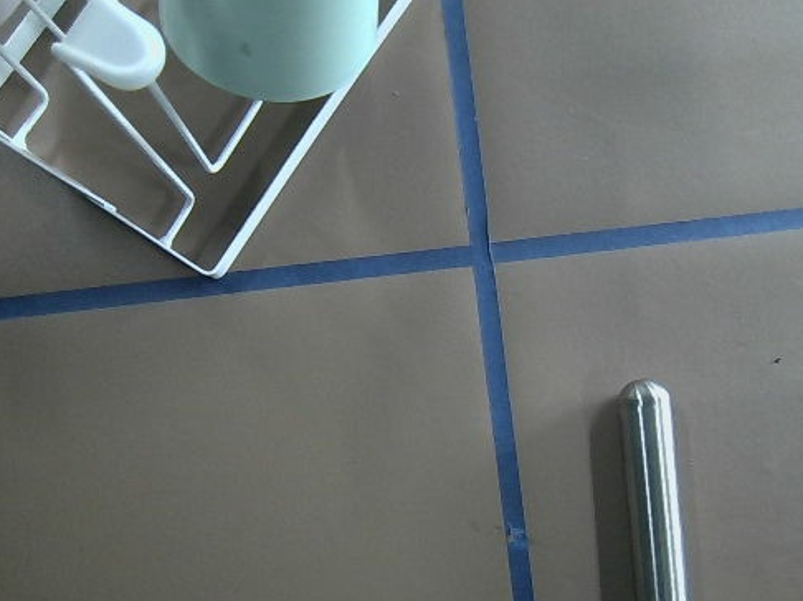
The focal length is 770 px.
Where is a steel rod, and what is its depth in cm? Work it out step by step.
Location: (658, 575)
Opposite edges: (638, 588), (685, 583)
Span in pixels = √((685 - 638)² + (588 - 583)²) = 47 px
True span ≈ 2.1 cm
Distance = focal length × true span / span in pixels = 770 × 2.1 / 47 = 34.4 cm
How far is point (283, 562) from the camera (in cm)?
35.3
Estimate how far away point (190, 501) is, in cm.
35.0
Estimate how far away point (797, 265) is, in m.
0.368
